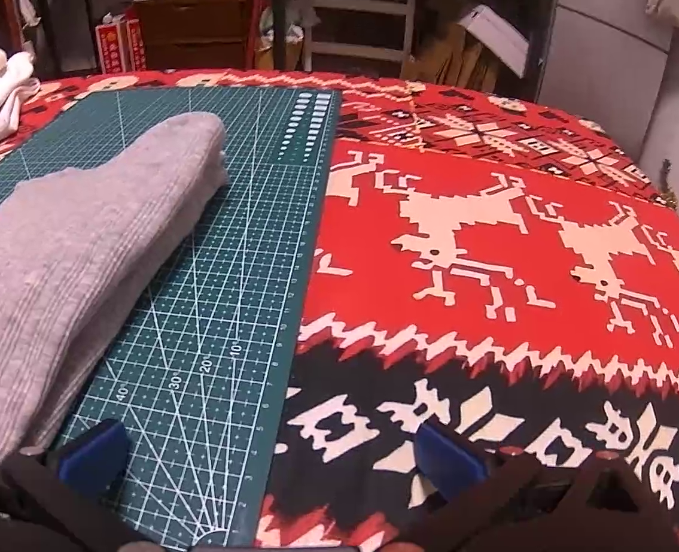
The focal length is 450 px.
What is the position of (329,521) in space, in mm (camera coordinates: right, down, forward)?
(-1, 81, 131)

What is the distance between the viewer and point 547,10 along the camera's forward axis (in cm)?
123.3

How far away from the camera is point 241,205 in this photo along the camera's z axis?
0.264 m

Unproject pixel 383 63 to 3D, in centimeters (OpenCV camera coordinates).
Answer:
(21.6, -92.9, 178.3)

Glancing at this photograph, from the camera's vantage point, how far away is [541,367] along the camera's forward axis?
0.621 ft

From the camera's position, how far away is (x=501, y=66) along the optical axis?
4.815ft

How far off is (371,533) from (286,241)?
0.157m

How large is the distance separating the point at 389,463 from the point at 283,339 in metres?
0.070

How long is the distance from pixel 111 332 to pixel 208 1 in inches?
69.10

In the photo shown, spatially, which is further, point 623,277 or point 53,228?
point 623,277

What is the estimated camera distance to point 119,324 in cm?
17.6

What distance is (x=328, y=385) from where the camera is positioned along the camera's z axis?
17.3cm

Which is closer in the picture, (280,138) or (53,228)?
(53,228)

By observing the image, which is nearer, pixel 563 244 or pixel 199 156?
pixel 199 156

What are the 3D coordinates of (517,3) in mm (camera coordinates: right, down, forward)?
(698, -1014, 1334)

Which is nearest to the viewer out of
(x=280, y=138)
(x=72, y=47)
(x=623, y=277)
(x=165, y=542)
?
(x=165, y=542)

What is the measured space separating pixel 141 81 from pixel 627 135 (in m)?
1.742

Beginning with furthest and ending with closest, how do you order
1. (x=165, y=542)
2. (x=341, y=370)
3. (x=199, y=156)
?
1. (x=199, y=156)
2. (x=341, y=370)
3. (x=165, y=542)

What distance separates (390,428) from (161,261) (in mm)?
130

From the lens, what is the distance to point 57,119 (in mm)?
383

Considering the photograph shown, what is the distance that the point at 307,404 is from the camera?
16.6 centimetres

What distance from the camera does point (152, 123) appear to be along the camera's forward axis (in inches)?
14.51

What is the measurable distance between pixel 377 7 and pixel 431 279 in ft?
5.925
